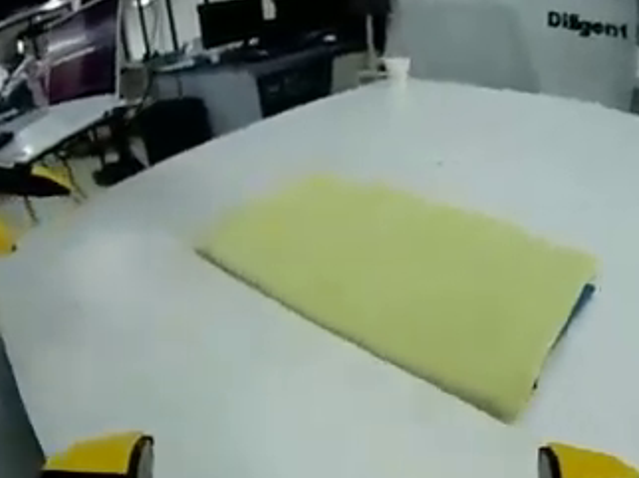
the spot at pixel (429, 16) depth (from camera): 1200 mm.
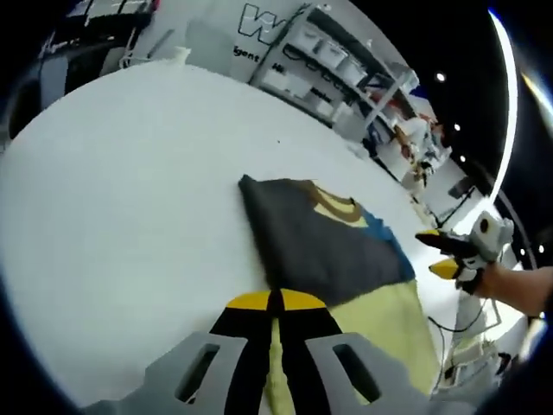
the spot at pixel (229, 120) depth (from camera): 312 mm.
